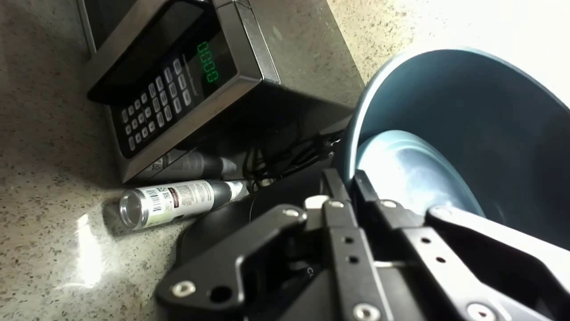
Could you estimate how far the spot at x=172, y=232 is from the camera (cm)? 47.7 centimeters
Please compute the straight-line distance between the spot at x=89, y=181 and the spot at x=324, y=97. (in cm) 31.4 centimeters
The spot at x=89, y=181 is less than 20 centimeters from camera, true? no
